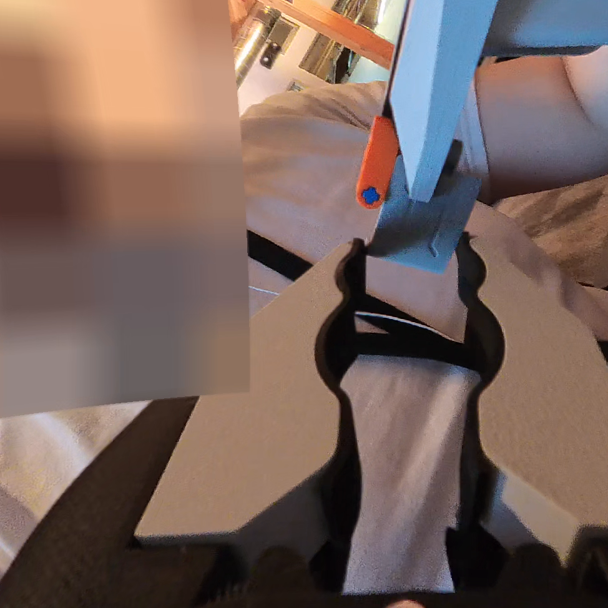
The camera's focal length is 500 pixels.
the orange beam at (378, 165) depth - 12.8 cm
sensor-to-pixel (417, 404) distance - 27.0 cm
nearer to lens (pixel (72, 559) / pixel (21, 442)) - pixel (72, 559)
